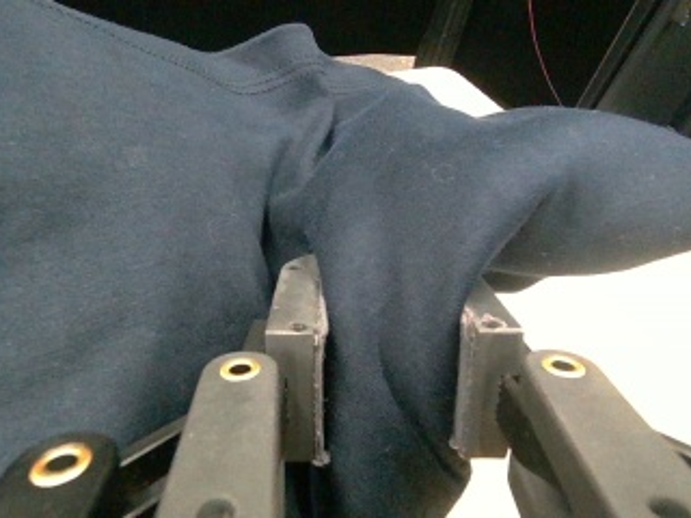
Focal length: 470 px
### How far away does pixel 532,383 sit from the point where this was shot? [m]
Somewhere near 0.065 m.

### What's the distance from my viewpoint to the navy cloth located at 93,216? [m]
Looks like 0.089 m.

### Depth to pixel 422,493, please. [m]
Pixel 422,493 sits about 0.083 m away.

